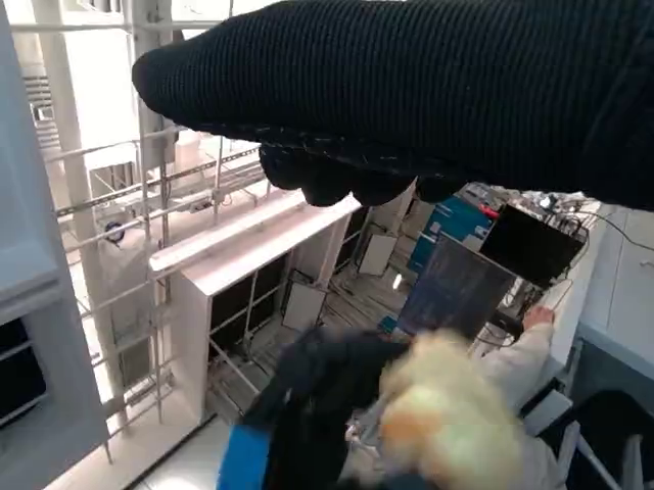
Distance of the spot at (x=305, y=34) from the lens? Answer in centimetres. Round it.
About 6 cm.
Taking 10 cm as the threshold, is the spot at (x=321, y=32) beyond it from the camera? True or false?
false
Could you estimate how far the spot at (x=344, y=43) is from the camera? Answer in centimetres. Round it.
Roughly 6 cm from the viewpoint.
